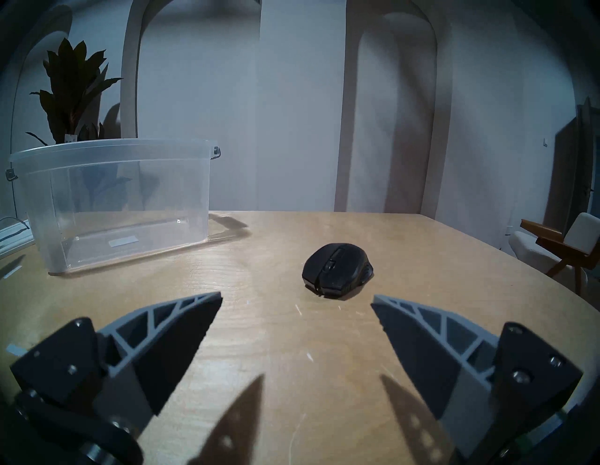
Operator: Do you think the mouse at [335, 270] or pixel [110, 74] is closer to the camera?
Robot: mouse at [335, 270]
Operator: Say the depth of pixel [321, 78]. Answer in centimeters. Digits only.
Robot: 124.2
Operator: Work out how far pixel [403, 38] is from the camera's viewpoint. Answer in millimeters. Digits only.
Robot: 1398
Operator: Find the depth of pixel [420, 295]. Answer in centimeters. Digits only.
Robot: 24.7
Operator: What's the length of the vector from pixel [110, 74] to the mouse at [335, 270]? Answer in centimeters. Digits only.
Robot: 166.6
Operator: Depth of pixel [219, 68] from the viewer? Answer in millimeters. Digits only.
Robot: 1303
